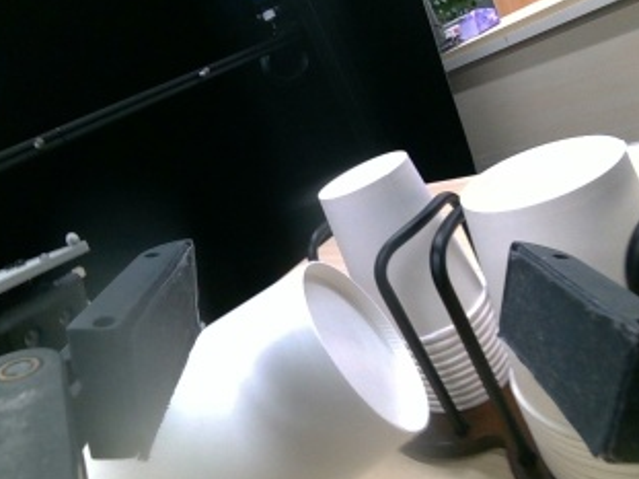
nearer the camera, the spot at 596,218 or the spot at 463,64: the spot at 596,218
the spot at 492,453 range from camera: 0.8 feet
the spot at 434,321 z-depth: 0.8 feet
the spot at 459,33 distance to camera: 5.8 feet
